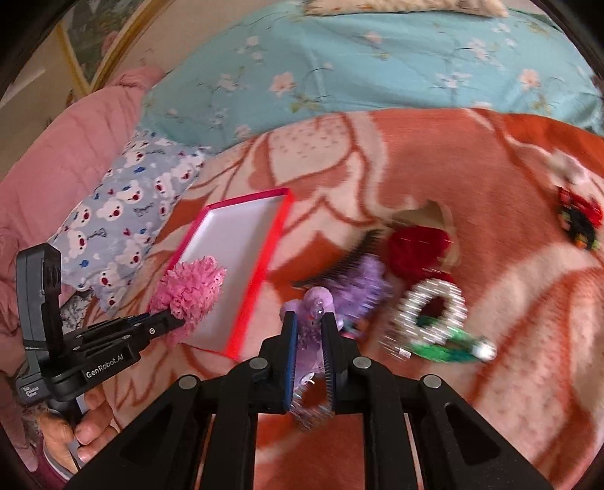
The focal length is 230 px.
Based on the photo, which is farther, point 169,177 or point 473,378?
point 169,177

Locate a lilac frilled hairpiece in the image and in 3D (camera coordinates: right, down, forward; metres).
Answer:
(362, 286), at (0.056, 0.029, 0.231)

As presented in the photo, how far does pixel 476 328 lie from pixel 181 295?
0.873 ft

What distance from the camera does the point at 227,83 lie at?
16.77 inches

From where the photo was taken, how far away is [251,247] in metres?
0.36

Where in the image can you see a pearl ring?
(430,309)

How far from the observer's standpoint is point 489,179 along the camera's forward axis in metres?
0.25

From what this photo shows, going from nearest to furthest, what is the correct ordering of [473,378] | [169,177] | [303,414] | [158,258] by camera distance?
[473,378]
[303,414]
[158,258]
[169,177]

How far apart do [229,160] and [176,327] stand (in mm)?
508

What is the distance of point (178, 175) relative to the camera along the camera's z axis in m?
0.56

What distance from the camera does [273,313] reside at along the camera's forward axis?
28.2 centimetres

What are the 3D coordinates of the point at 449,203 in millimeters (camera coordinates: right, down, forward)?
(196, -75, 269)

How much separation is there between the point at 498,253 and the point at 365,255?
0.533 feet

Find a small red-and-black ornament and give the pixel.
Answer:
(578,222)

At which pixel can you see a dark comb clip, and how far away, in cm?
(351, 260), 28.3 cm

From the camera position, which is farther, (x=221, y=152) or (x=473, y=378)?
(x=221, y=152)

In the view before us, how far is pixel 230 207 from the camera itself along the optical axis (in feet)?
1.48

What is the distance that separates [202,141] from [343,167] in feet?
1.57

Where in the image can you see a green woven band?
[446, 349]

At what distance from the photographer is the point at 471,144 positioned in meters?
0.30

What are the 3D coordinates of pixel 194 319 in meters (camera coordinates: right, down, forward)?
(-0.097, 0.053, 0.178)

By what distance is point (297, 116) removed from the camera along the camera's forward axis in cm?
47.4
